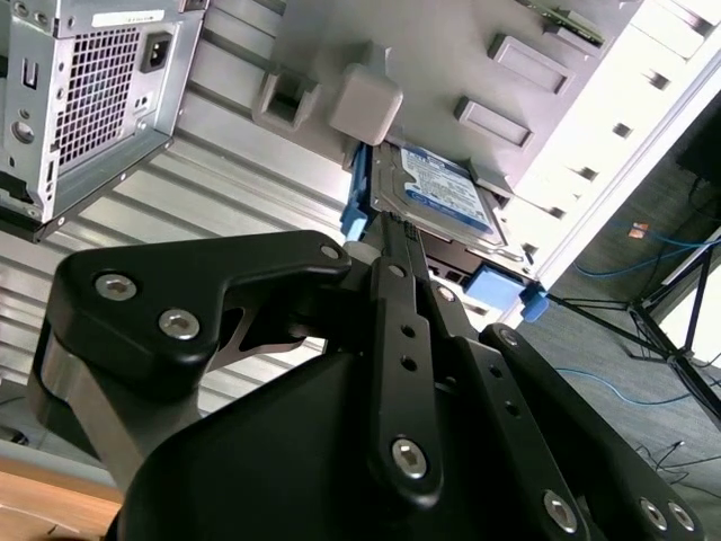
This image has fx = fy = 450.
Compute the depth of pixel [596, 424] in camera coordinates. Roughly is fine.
Close to 97 mm.
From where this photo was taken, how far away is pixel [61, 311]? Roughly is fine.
Looks like 71 mm.
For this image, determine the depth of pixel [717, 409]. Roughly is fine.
I'd estimate 1003 mm.
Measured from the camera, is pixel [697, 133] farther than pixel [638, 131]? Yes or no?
yes
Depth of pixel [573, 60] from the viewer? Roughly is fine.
Approximately 312 mm.
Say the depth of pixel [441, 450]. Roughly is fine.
It's about 68 mm away.
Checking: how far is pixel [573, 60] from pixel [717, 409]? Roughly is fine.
Around 1065 mm.
